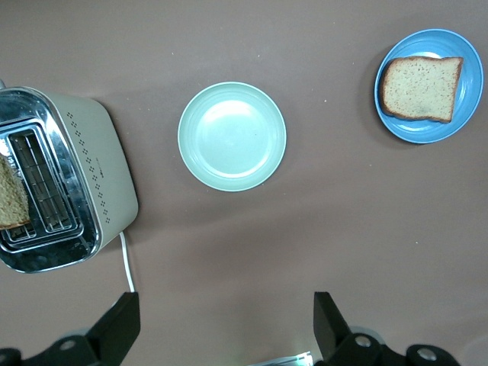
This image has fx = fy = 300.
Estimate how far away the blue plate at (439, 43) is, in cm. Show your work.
True size ≈ 20.1 cm
Edge pixels: (387, 127), (470, 44)
Apparent size = sqrt((470 - 387)^2 + (127 - 44)^2) = 117 px
Distance = focal length * true size / apparent size = 300 * 20.1 / 117 = 51.5 cm
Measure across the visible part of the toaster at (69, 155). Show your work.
True size ≈ 24.4 cm
Edge pixels: (69, 96), (69, 264)
Apparent size = 264 - 96 = 168 px
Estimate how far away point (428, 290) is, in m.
0.635
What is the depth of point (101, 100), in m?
0.544
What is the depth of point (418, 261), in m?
0.621
